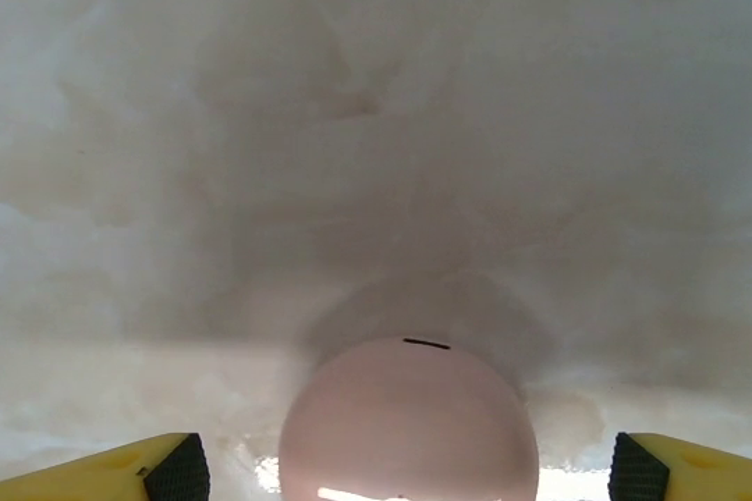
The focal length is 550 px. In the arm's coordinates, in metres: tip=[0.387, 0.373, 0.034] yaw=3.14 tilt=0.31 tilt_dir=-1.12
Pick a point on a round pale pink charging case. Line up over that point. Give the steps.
Round pale pink charging case: pixel (411, 473)
Where the gripper would land: (411, 457)
Offset right in the picture ≈ 0.000 m
Offset up in the picture ≈ -0.003 m
Picture right, in the arm's axes = (cos(yaw), sin(yaw)) = (cos(3.14), sin(3.14)) = (-1.000, 0.002)
Picture up, in the arm's axes = (-sin(yaw), cos(yaw)) = (-0.002, -1.000)
Move = offset right · picture right + offset up · picture up = 0.000 · (-1.000, 0.002) + (-0.003) · (-0.002, -1.000) = (0.000, 0.003) m
Goal = tip + move = (0.387, 0.373) + (0.000, 0.003) = (0.387, 0.376) m
Distance to move = √(0.000² + 0.003²) = 0.003 m
Lined up before the move (within 0.02 m)? 0.003 < 0.02, so yes
